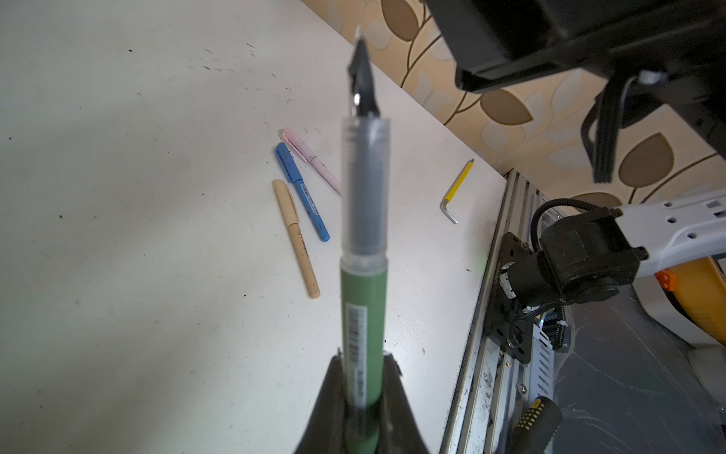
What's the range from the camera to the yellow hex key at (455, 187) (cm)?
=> 45.2 cm
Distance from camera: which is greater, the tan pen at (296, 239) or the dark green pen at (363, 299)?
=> the tan pen
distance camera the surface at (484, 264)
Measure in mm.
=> 396 mm
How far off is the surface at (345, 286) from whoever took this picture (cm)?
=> 6.2 cm
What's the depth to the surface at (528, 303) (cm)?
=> 35.1 cm
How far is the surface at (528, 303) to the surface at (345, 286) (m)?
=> 0.382 m
